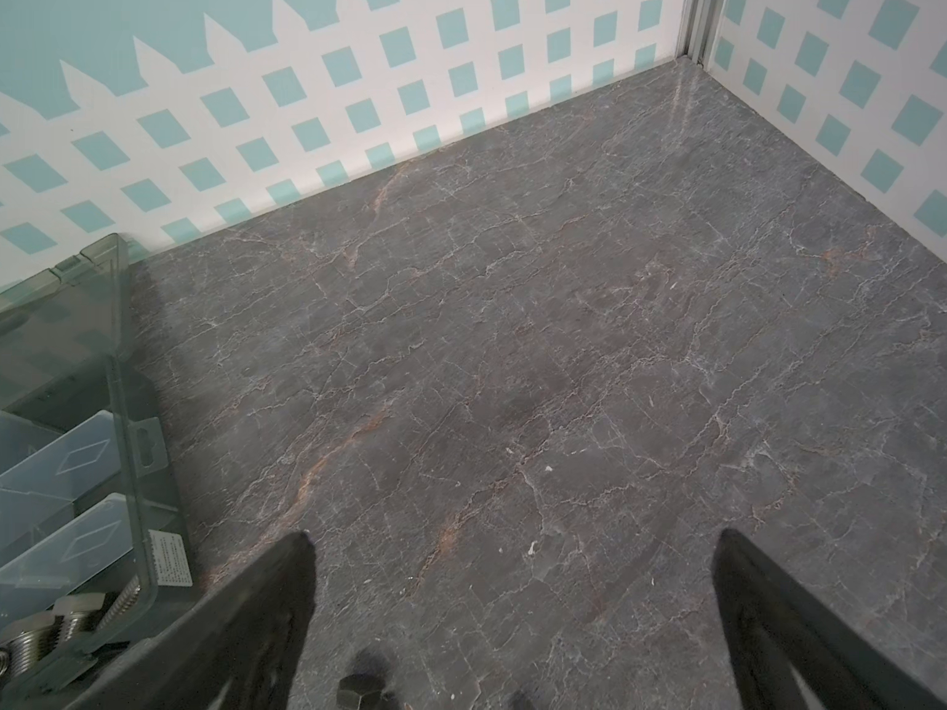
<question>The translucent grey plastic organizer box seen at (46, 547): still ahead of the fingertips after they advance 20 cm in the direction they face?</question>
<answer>no</answer>
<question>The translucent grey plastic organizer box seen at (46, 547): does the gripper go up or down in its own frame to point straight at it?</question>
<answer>To aim directly at the translucent grey plastic organizer box seen at (46, 547), the end effector must shift, in its own frame, down.</answer>
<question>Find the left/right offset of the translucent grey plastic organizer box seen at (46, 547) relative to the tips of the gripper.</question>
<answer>Measured sideways from the fingers, the position of the translucent grey plastic organizer box seen at (46, 547) is 27.2 cm left.</answer>
